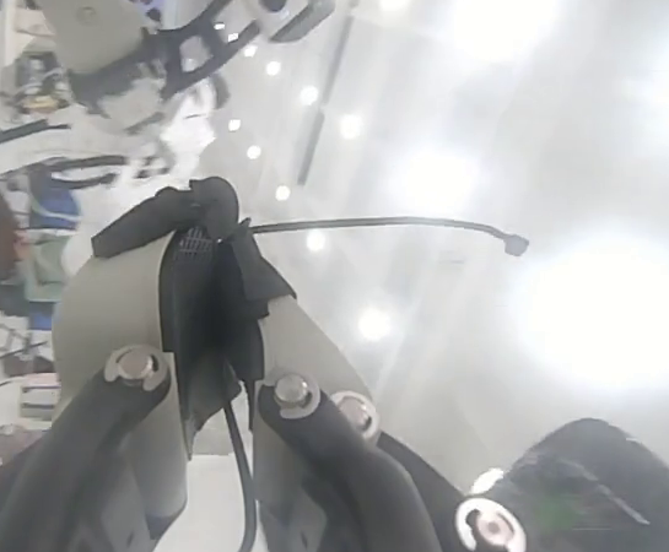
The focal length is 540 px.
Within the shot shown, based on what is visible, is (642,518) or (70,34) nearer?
(70,34)

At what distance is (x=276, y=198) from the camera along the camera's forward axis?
7.193 meters

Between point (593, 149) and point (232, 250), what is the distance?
546.9 centimetres

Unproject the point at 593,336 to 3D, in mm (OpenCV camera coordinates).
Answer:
(2002, 467, 4968)

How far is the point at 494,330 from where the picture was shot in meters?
5.443

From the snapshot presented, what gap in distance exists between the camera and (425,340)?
5.897 metres

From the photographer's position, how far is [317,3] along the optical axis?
0.268 m

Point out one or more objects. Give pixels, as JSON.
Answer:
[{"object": "thin black zip tie", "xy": [384, 226]}]

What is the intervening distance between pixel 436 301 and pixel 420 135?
173.8 centimetres

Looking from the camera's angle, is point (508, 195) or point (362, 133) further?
point (362, 133)

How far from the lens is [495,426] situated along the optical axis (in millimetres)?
5388

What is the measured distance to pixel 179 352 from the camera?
99 mm

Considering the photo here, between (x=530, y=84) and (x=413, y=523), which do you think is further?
(x=530, y=84)

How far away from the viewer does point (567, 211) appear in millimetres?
5139

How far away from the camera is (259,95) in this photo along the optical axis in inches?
283.30

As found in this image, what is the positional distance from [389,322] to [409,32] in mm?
3157

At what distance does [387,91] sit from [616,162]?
2432mm

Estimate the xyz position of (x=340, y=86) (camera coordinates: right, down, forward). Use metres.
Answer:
(0.012, -2.328, 6.695)
